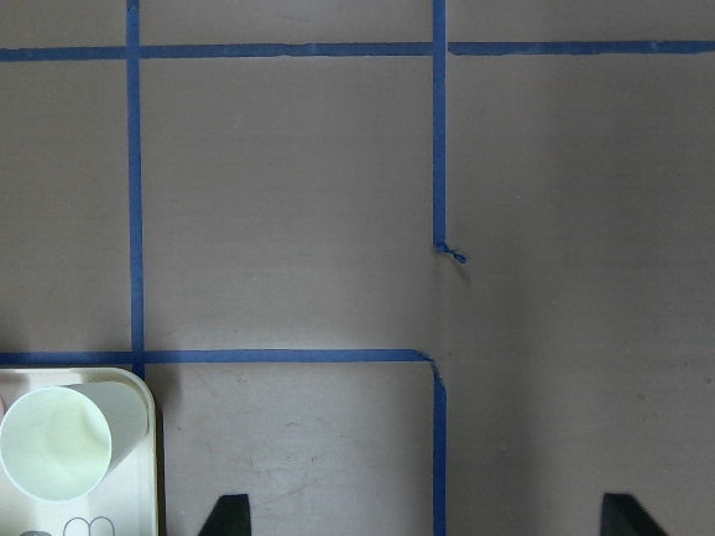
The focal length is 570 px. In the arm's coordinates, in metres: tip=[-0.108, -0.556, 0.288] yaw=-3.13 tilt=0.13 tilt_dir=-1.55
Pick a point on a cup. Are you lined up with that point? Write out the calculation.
Cup: at (63, 433)
Going straight down, the gripper lands at: (406, 379)
Error right in the image ≈ -0.266 m
Error up in the image ≈ -0.037 m
Image right, in the arm's axes = (cos(yaw), sin(yaw)) = (cos(-3.13), sin(-3.13)) = (-1.000, -0.012)
Image up, in the arm's axes = (-sin(yaw), cos(yaw)) = (0.012, -1.000)
Move = error right × image right + error up × image up = -0.266 × (-1.000, -0.012) + (-0.037) × (0.012, -1.000) = (0.266, 0.040) m
Target = tip + move = (-0.108, -0.556) + (0.266, 0.040) = (0.158, -0.516) m
Length of the move = √(0.266² + 0.040²) = 0.269 m
Lined up (within 0.02 m)? 0.269 ≥ 0.02, so no
